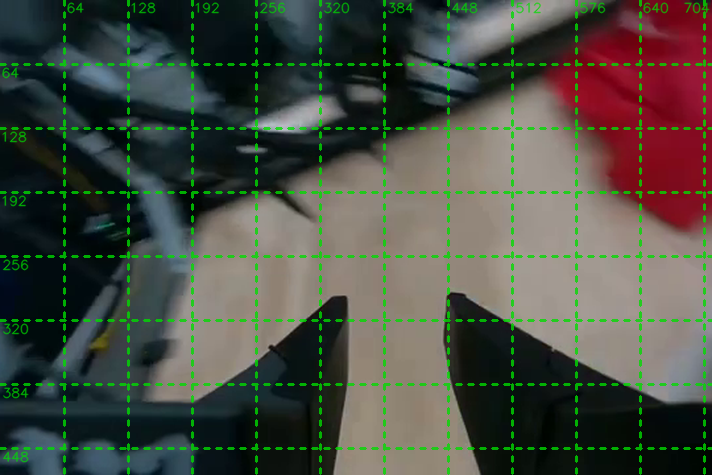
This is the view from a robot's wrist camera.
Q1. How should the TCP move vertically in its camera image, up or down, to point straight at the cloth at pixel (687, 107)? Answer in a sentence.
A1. Move up in the image.

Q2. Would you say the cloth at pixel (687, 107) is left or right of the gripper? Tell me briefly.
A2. Right, as far as I can tell.

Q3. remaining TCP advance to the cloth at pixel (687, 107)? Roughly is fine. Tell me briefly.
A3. 22 centimetres forward.

